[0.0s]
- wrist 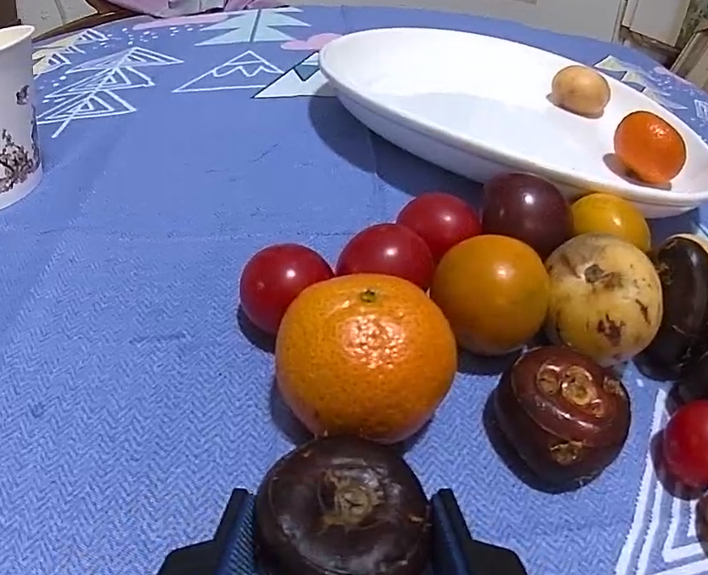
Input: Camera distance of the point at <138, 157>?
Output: Depth: 25.7 centimeters.
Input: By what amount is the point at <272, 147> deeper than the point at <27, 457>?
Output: Around 14.6 centimeters deeper.
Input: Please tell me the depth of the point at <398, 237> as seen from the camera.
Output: Somewhere near 16.4 centimeters.
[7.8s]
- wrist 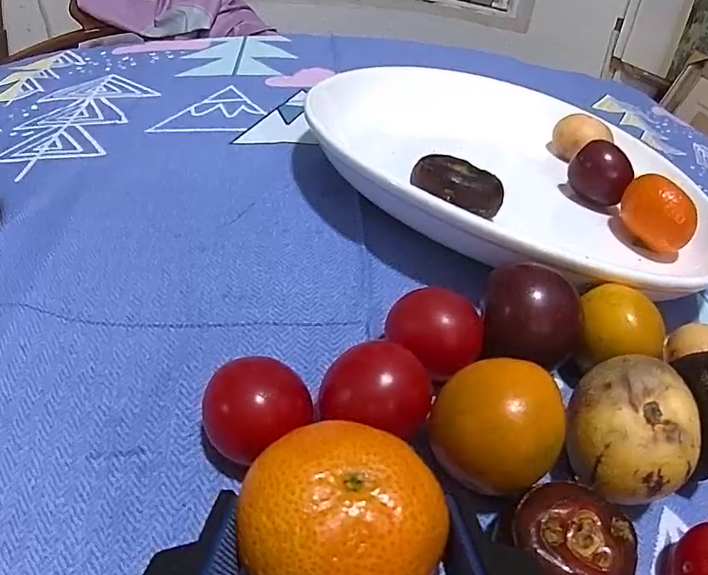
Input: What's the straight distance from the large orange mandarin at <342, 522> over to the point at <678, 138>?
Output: ~59.8 centimeters
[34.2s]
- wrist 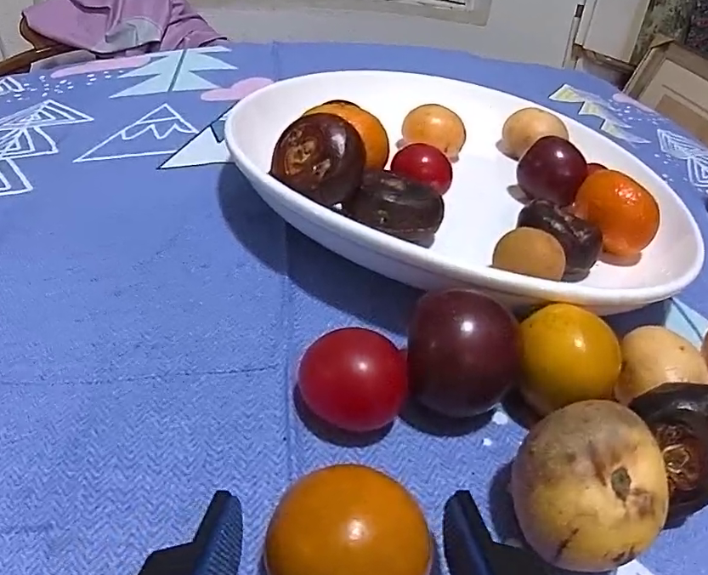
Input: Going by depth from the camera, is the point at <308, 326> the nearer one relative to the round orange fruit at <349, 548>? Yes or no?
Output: No
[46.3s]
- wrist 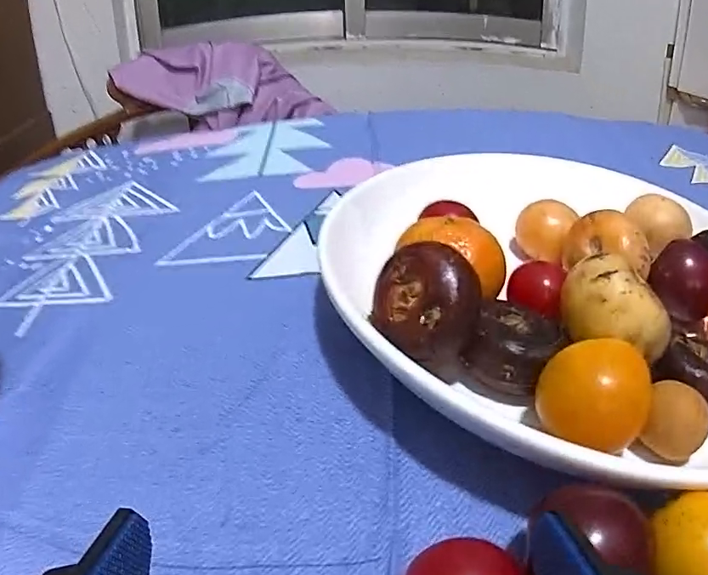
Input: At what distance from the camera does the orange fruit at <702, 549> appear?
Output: Maybe 10.1 centimeters.
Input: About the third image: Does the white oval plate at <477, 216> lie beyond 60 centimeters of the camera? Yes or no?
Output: No
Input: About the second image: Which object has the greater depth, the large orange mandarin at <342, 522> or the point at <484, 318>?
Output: The point at <484, 318> is the farther one.
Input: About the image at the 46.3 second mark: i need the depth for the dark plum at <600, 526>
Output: It's 10.7 centimeters away.
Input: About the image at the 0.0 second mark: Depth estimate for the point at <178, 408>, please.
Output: Depth: 14.2 centimeters.
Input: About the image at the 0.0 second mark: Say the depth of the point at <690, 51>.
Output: 124.0 centimeters.
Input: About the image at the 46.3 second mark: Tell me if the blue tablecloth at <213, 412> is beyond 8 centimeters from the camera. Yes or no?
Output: Yes
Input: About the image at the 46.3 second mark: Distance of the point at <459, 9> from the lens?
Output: Its depth is about 126.0 centimeters.
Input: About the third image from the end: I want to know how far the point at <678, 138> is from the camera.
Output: It's 50.1 centimeters away.
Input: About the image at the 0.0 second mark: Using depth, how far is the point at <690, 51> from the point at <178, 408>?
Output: About 172.6 centimeters, straight-line.
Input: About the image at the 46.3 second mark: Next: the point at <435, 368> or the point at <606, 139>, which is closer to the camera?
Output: Pretty sure it's the point at <435, 368>.
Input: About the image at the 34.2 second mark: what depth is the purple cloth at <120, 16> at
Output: I'd estimate 84.9 centimeters.
